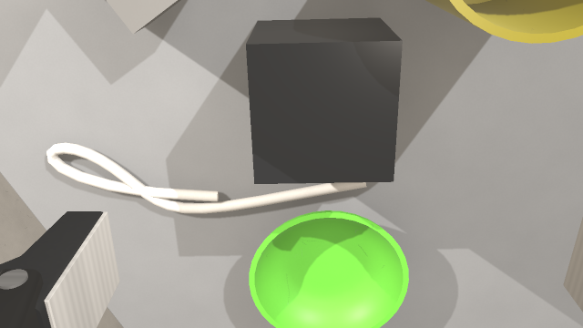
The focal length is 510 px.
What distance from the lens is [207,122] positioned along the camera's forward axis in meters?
0.259

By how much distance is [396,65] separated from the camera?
18.8cm

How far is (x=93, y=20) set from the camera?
239 mm

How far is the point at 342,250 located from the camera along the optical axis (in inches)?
11.20

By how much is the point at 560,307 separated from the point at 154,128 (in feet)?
0.842

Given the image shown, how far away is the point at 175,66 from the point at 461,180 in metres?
0.159

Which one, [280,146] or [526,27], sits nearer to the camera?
[526,27]

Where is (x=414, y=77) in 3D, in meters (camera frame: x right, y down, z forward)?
(0.060, -0.042, 0.248)

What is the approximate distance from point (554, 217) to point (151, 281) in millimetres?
231

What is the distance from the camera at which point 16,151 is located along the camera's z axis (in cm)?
26.7

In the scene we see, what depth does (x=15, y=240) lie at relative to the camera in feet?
2.351

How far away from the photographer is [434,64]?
24.5 centimetres

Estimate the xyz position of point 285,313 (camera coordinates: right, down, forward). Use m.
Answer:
(-0.003, 0.086, 0.291)

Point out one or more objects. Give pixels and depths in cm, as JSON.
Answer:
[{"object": "block", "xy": [323, 100], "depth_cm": 19.4}, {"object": "bowl", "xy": [329, 272], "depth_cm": 29.1}]

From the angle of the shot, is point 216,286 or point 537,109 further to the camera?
point 216,286

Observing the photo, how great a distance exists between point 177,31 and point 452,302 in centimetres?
21.8

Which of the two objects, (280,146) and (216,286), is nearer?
(280,146)

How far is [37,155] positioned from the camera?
0.268m
